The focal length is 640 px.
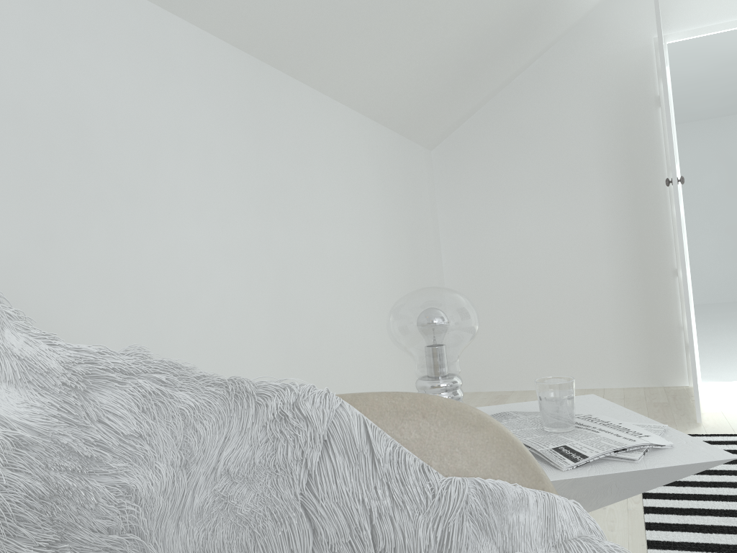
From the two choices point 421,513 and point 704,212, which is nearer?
point 421,513

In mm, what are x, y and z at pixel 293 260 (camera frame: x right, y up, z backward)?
(-274, 59, -2329)

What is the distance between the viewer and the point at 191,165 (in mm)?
1816

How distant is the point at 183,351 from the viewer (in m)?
1.71

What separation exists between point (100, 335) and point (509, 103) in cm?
328

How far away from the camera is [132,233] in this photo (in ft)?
5.15

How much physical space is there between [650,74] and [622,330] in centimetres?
153

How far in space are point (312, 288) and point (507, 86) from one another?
234 centimetres

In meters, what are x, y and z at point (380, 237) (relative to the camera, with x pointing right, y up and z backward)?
(0.06, 0.20, -3.20)

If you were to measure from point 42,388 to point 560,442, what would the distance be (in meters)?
0.75

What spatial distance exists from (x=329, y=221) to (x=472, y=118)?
1905mm

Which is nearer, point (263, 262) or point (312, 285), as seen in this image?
point (263, 262)

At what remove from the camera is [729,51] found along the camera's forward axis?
18.5 feet

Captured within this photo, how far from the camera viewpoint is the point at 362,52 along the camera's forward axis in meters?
2.63

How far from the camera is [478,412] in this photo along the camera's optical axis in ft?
2.73

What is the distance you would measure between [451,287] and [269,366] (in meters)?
2.34

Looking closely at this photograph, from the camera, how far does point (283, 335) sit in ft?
7.26

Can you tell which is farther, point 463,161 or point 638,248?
point 463,161

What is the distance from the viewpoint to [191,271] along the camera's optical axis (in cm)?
177

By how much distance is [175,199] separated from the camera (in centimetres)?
174

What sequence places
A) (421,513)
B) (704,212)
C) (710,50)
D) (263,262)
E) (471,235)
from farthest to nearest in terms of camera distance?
(704,212) > (710,50) > (471,235) > (263,262) > (421,513)

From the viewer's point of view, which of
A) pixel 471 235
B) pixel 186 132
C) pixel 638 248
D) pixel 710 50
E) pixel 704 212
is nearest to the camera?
pixel 186 132

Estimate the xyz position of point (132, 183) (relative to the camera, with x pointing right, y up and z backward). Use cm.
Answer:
(-59, 23, -159)
